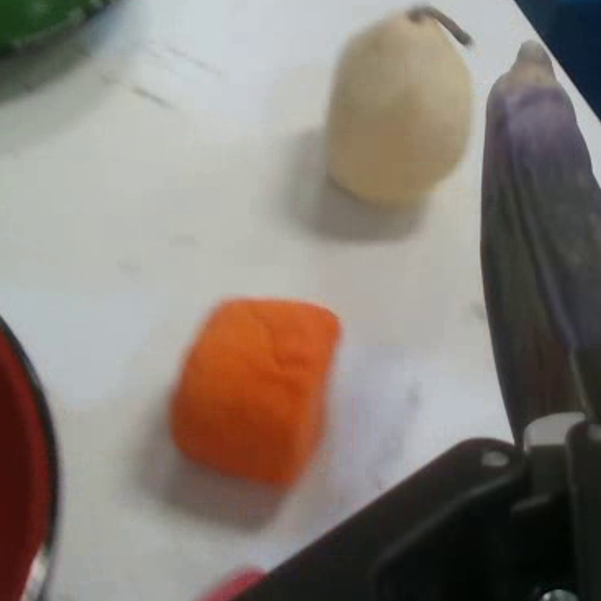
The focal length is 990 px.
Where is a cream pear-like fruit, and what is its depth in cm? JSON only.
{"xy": [398, 110], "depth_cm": 39.7}
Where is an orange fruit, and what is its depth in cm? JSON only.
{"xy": [254, 388], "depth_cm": 32.1}
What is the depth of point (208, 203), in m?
0.430
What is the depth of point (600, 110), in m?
1.176
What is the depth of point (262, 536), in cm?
34.6
